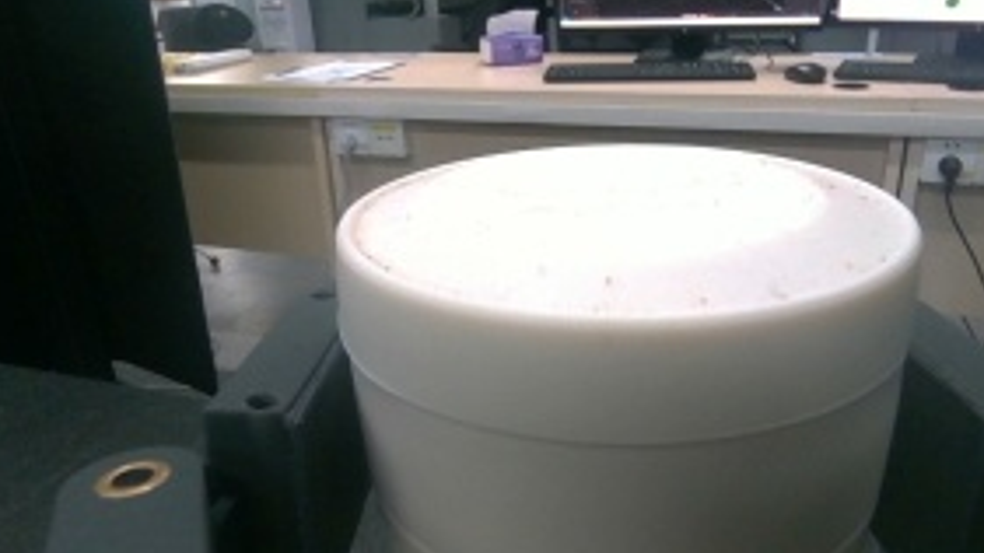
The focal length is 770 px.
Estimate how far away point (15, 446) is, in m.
0.276
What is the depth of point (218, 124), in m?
1.765
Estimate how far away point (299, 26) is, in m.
4.909
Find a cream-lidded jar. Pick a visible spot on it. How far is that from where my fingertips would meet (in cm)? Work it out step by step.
Where the fingertips would meet: at (591, 319), depth ≈ 11.2 cm
Cream-lidded jar: at (628, 379), depth ≈ 5.7 cm
Forward = object depth - fingertip depth = 5.7 - 11.2 = -5.5 cm
Right of the fingertips ≈ -0.2 cm
Down from the fingertips ≈ 0.1 cm
Total distance = √(forward² + right² + down²) = √((-5.5)² + (-0.2)² + 0.1²) = 5.5 cm
